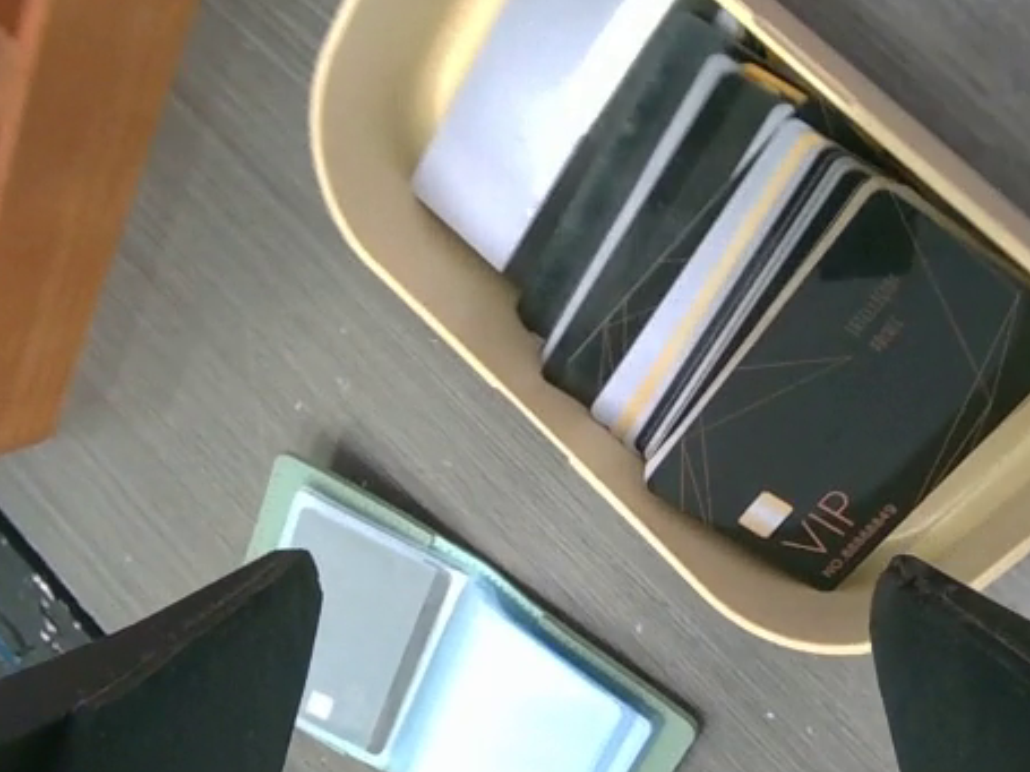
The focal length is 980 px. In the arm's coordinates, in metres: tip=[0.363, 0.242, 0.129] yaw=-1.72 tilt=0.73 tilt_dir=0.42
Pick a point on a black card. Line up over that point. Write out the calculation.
Black card: at (908, 340)
Going straight down, the gripper lands at: (751, 447)
Error right in the picture ≈ 0.031 m
Error up in the picture ≈ 0.026 m
Picture right, in the arm's axes = (cos(yaw), sin(yaw)) = (cos(-1.72), sin(-1.72)) = (-0.149, -0.989)
Picture up, in the arm's axes = (-sin(yaw), cos(yaw)) = (0.989, -0.149)
Move = error right · picture right + error up · picture up = 0.031 · (-0.149, -0.989) + 0.026 · (0.989, -0.149) = (0.021, -0.035) m
Target = tip + move = (0.363, 0.242) + (0.021, -0.035) = (0.384, 0.207) m
Distance to move = √(0.021² + (-0.035)²) = 0.041 m
Already lined up (within 0.02 m)? 0.041 ≥ 0.02, so no
